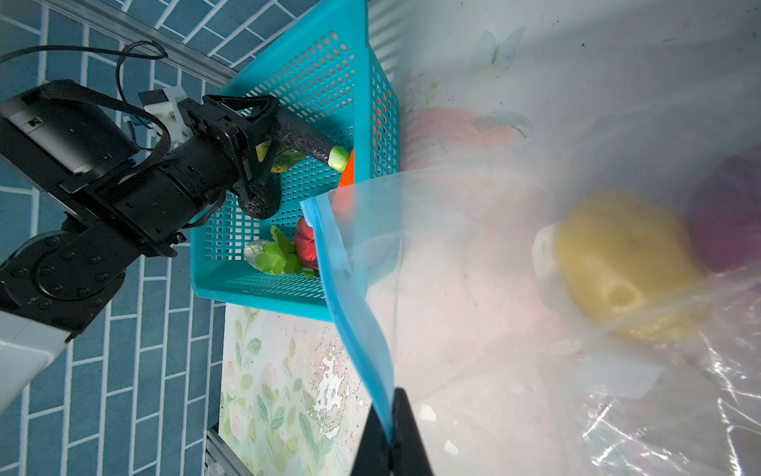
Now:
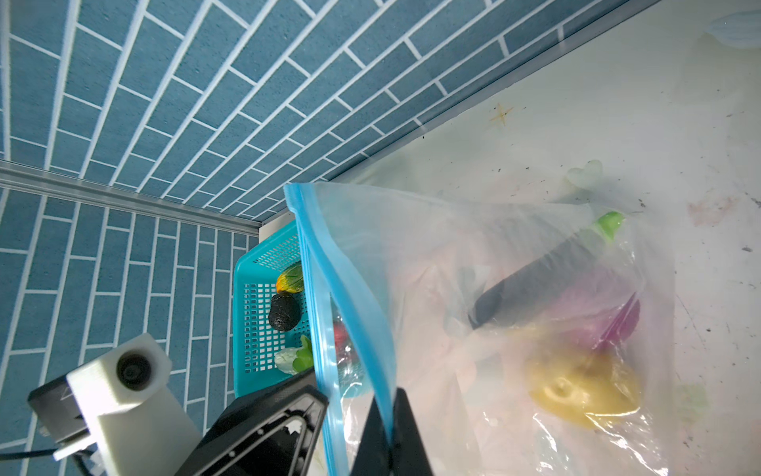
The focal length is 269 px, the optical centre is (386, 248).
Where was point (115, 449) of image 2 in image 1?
moved
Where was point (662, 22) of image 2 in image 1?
out of view
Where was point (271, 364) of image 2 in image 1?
[240, 255]
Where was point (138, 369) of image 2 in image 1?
moved
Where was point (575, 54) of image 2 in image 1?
out of view
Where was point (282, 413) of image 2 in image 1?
moved
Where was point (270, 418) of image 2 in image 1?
moved
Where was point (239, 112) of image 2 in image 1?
out of view
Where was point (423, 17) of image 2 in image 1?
out of view
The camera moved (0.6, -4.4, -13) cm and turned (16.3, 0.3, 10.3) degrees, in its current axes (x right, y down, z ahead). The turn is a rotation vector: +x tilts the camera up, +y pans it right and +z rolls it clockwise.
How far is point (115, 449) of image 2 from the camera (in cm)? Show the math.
Same point in image 1: it moved, so can't triangulate
Estimated depth ≈ 11.8 cm
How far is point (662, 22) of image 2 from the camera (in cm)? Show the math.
Same point in image 1: out of view, so can't triangulate
Estimated depth ≈ 28.5 cm
